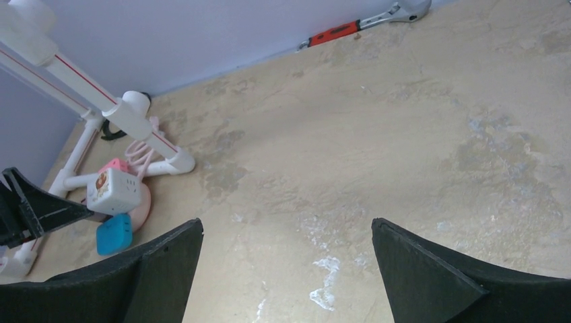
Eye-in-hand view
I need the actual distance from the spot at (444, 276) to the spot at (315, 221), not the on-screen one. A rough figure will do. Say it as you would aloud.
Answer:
Thirty-one centimetres
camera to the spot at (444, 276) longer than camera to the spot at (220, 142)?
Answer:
No
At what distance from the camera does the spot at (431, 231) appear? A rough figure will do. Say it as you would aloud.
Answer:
Thirty-two centimetres
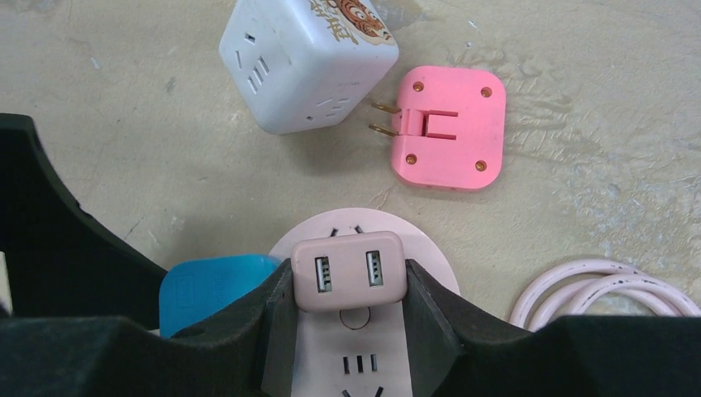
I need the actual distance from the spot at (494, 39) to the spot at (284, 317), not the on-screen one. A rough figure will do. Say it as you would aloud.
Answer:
Nineteen centimetres
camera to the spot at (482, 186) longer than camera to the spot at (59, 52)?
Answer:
No
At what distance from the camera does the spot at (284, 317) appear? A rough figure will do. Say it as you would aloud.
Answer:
Eleven centimetres
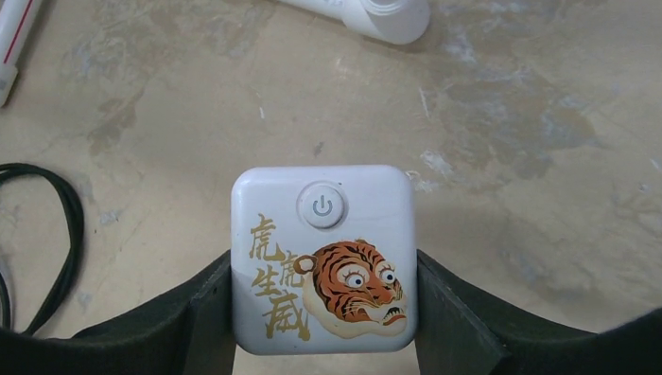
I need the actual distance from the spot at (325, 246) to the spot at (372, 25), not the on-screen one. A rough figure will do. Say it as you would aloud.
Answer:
Seventeen centimetres
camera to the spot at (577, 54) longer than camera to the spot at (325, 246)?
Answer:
Yes
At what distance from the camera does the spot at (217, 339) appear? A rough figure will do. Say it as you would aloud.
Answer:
Ten centimetres
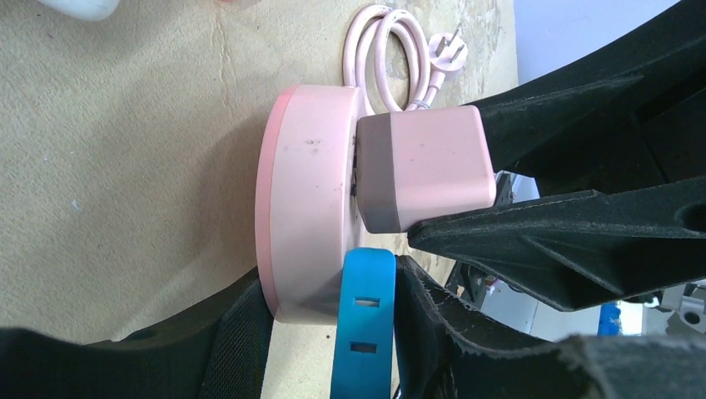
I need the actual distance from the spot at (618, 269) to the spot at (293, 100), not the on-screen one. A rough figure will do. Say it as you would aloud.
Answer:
Thirteen centimetres
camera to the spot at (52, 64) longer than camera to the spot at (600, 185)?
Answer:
No
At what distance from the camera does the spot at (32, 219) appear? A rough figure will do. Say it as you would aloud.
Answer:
Eleven centimetres
